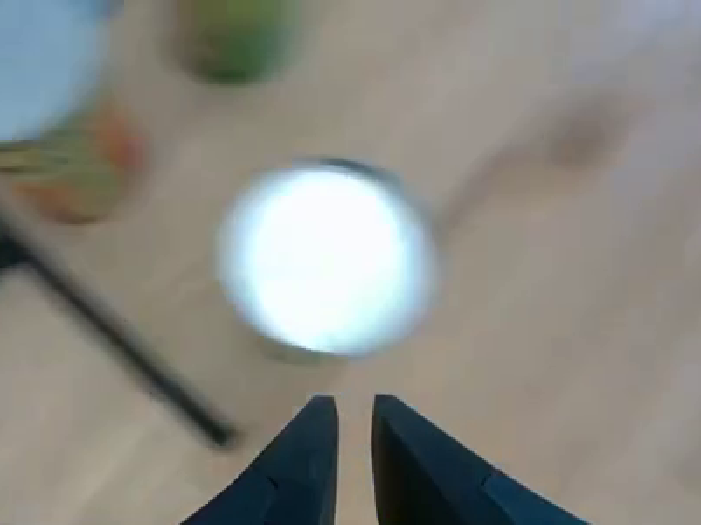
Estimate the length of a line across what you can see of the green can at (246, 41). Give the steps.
Physical size ≈ 5.5 cm
Opposite edges: (179, 41), (287, 41)
Apparent size = 287 − 179 = 108 px
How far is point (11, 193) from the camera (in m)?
0.271
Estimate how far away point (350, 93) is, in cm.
29.3
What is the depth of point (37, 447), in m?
0.402
